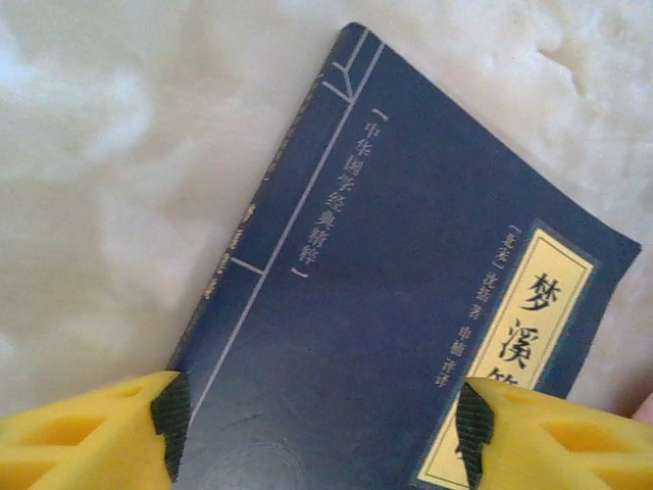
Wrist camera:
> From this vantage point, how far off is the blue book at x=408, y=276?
116 mm.
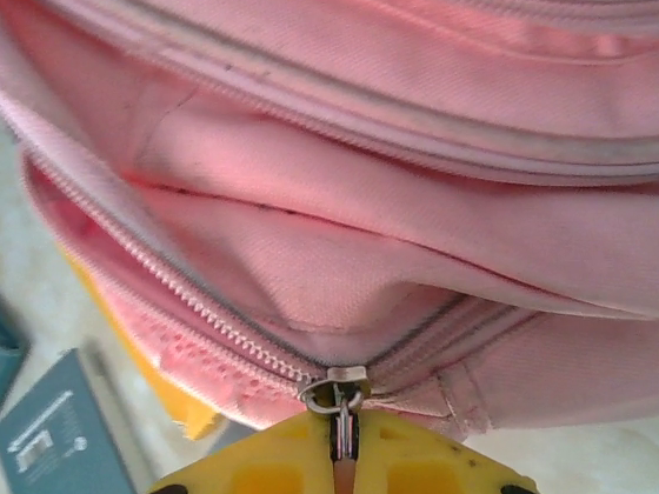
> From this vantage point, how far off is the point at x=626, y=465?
148 mm.
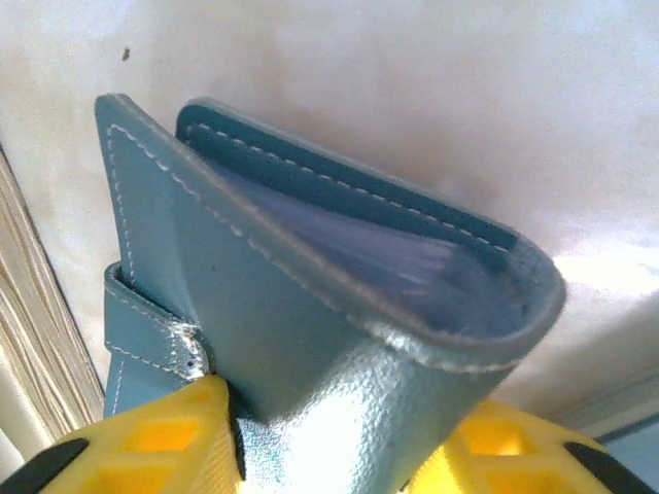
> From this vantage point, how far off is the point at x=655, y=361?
75 mm.
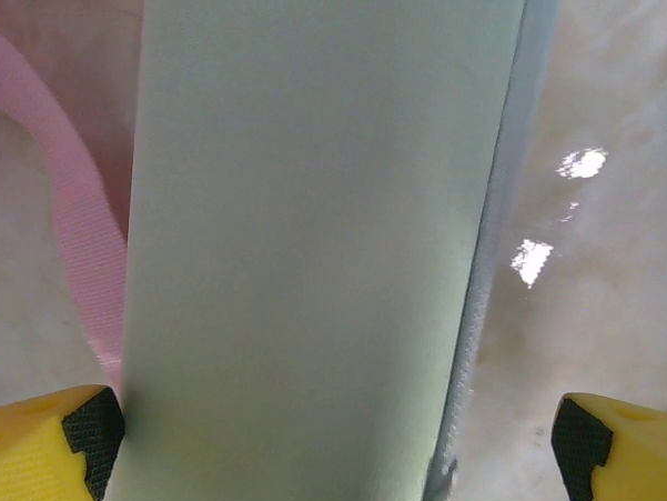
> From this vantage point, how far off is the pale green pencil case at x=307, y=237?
84 mm.
